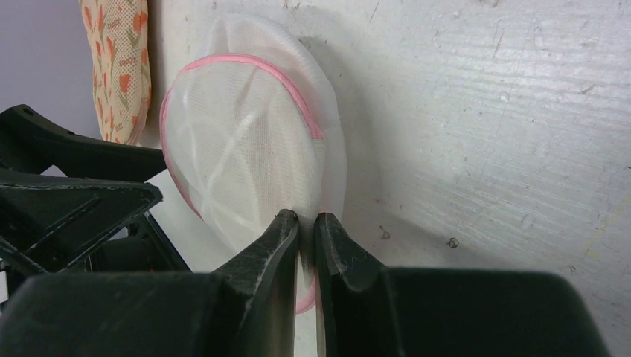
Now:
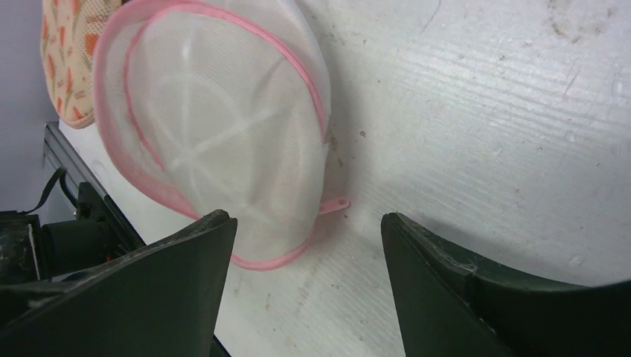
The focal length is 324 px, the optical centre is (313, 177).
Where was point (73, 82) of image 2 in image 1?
[114, 118]
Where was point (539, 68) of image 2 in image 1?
[468, 36]
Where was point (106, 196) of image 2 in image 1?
[149, 216]
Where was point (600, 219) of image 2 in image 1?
[542, 176]
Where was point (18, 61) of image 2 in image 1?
[80, 108]
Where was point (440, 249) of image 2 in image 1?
on the gripper
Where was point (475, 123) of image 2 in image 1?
[421, 99]
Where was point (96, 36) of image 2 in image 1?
[127, 76]
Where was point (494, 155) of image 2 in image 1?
[441, 127]
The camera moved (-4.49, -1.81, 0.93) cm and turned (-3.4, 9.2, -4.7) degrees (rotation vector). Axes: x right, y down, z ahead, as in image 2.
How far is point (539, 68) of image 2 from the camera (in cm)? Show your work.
Match in image 1: (468, 36)
Lens distortion: small
With the camera's turn undone = (468, 36) rotated by (3.4, -9.2, 4.7) degrees = (422, 33)
Disparity in x = 422 - 539 = -117 px
Pixels from centre = 422 - 313 = 109 px
Depth = (focal length · move right - pixels from centre · move ahead) / disparity = (324 · (-4.49) - 109 · 0.93) / (-117) = (-1454.76 - 101.37) / (-117) = -1556.13 / (-117) = 13.3 cm
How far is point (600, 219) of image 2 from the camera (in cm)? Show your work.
Match in image 1: (542, 176)
Lens distortion: small
With the camera's turn undone = (542, 176) rotated by (3.4, -9.2, 4.7) degrees = (472, 173)
Disparity in x = 472 - 600 = -128 px
Pixels from centre = 472 - 313 = 159 px
Depth = (focal length · move right - pixels from centre · move ahead) / disparity = (324 · (-4.49) - 159 · 0.93) / (-128) = (-1454.76 - 147.87) / (-128) = -1602.63 / (-128) = 12.5 cm
